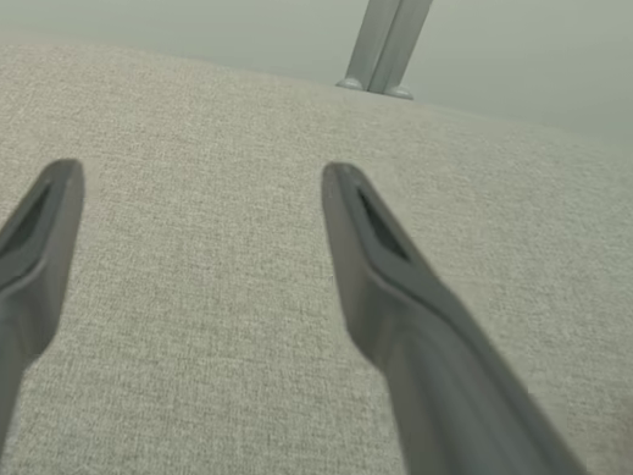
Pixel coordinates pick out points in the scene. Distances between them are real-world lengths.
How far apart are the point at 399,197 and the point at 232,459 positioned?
0.18 metres

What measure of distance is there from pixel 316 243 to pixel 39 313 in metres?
0.22

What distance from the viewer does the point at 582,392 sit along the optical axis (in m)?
0.28

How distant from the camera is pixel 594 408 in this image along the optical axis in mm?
272

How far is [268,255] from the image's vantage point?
11.11 inches

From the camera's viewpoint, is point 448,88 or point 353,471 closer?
point 353,471

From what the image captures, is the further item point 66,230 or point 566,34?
point 566,34

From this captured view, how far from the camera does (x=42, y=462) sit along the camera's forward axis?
7.32 inches

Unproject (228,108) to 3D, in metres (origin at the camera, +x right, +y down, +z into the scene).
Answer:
(-0.056, -0.085, 0.385)

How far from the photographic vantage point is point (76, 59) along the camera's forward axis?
0.40m

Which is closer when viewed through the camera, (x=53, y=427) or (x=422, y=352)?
(x=422, y=352)

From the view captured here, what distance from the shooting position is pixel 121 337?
226 millimetres

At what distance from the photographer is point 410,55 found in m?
0.81

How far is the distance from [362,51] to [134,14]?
0.31m

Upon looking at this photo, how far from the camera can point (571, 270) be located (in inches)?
13.28

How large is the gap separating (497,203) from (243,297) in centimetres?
18.1

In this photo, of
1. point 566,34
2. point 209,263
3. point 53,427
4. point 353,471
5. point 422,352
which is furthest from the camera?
point 566,34

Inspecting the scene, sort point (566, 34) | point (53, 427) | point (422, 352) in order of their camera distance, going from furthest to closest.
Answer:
point (566, 34) > point (53, 427) > point (422, 352)

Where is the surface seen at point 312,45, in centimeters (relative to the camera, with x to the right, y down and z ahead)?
(-0.2, -25.4, 78.4)

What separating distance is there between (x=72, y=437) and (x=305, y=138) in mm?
235

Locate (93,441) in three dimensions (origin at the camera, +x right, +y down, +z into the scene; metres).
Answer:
(-0.073, 0.068, 0.196)

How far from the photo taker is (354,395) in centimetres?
24.1

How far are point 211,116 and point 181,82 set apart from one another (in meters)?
0.06
